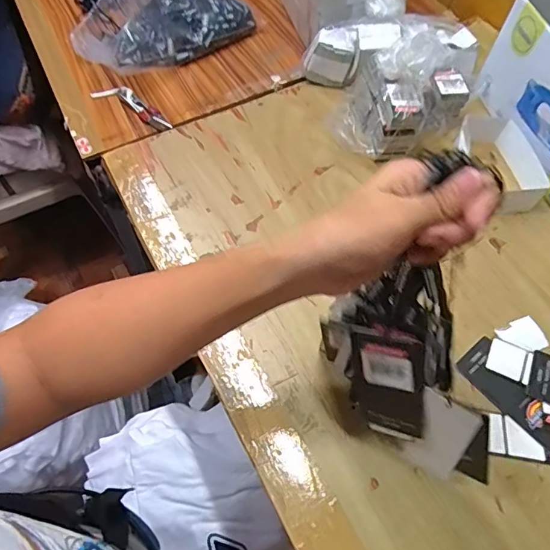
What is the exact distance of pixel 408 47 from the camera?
1.647ft

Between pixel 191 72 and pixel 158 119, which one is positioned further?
pixel 191 72

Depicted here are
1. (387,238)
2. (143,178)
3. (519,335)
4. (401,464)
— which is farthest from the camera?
(143,178)

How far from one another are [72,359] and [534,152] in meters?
0.554

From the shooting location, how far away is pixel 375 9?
596 mm

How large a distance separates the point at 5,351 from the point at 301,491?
26.9 centimetres

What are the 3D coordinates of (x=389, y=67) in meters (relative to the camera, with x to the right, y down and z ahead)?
(0.128, -0.235, 0.536)

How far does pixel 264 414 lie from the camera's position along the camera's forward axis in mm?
443

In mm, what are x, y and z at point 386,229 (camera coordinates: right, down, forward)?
(54, -23, 237)

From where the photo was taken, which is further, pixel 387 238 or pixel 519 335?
pixel 519 335

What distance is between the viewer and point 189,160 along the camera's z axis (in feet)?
1.912

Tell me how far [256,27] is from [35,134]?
544 mm

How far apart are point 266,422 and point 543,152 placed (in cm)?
43.9

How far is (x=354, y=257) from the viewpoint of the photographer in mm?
244

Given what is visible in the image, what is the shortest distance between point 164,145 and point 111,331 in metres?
0.369

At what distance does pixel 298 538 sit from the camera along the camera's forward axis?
401 mm

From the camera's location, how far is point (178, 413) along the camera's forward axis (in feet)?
2.395

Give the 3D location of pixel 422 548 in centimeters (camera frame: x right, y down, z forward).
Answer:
(11.6, 21.8, 39.7)

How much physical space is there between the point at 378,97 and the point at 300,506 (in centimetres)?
44.2

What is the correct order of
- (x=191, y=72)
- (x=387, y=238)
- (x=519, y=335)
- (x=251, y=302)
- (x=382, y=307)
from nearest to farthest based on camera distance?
(x=387, y=238)
(x=251, y=302)
(x=382, y=307)
(x=519, y=335)
(x=191, y=72)

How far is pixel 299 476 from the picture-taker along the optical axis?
421 mm

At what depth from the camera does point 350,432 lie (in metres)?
0.439

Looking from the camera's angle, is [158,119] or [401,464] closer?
[401,464]
